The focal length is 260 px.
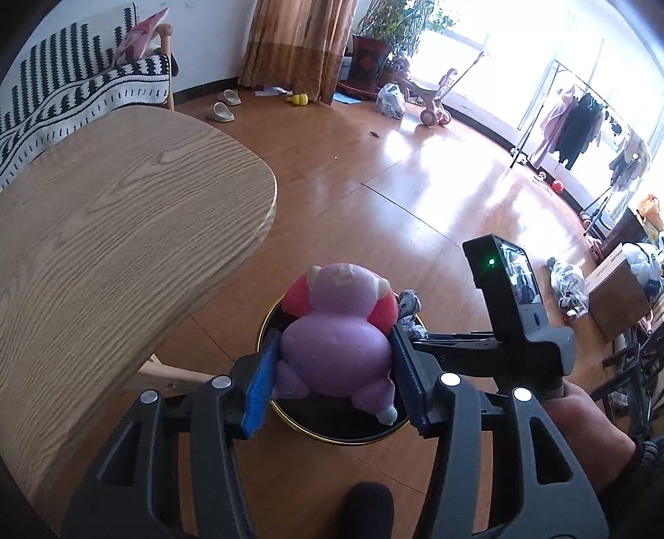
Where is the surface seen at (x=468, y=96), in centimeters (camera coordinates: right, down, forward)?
(154.8, -195.2, 209.3)

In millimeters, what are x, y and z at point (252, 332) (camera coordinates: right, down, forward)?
(-186, 149, 558)

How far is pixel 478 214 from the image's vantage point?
3.541ft

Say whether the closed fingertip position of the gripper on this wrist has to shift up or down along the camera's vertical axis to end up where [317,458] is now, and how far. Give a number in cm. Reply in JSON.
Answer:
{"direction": "down", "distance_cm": 35.7}

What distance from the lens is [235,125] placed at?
1168mm

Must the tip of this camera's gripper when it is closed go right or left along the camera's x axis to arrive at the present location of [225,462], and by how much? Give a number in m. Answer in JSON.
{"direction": "left", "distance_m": 0.025}

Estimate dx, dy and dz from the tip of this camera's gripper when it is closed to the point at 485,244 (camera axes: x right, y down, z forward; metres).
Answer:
(0.099, -0.051, 0.013)

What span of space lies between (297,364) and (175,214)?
142mm

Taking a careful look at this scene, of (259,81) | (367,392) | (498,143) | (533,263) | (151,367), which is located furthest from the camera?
(498,143)

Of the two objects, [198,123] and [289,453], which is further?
[289,453]

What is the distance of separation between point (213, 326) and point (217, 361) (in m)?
0.089

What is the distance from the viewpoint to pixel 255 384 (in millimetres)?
76

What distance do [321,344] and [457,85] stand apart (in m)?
3.226

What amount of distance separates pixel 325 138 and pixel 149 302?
51.27 inches

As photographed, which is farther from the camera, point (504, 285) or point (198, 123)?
point (198, 123)

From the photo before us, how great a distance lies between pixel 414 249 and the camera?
0.825m

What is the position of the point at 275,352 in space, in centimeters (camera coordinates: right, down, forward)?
(-2.4, 3.5, 10.2)

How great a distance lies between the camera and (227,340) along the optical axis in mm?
533

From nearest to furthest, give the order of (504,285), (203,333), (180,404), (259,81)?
(180,404) → (504,285) → (203,333) → (259,81)

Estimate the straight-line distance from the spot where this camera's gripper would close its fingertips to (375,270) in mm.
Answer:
621

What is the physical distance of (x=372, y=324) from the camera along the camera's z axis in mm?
115

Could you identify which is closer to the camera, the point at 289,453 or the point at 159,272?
the point at 159,272

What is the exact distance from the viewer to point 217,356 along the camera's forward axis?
0.505 m

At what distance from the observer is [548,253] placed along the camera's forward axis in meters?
1.088

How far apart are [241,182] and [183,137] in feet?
0.431

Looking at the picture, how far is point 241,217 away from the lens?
0.551 ft

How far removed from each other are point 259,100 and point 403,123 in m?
1.081
